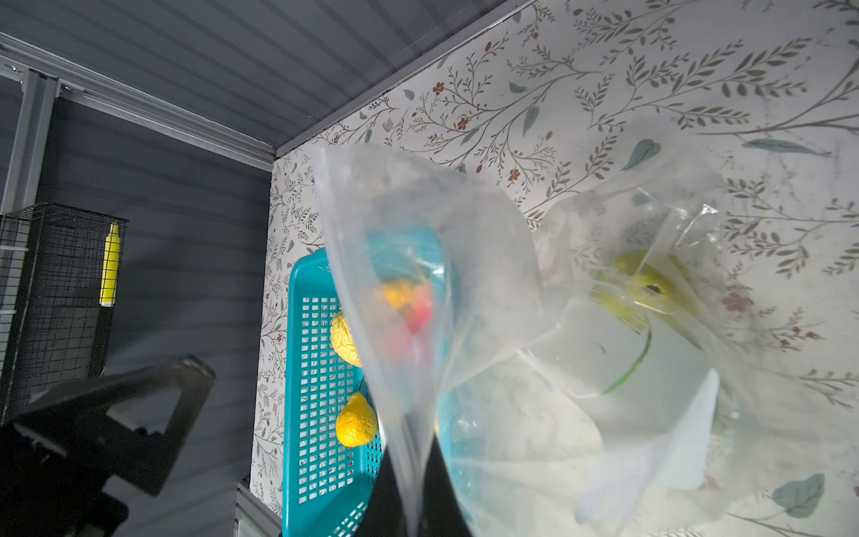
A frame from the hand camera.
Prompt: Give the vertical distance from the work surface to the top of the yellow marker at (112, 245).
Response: approx. 272 mm

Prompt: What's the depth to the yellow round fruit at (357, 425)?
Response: approx. 404 mm

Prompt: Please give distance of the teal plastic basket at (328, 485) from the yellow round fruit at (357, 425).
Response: approx. 96 mm

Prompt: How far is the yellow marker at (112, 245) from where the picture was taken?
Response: approx. 453 mm

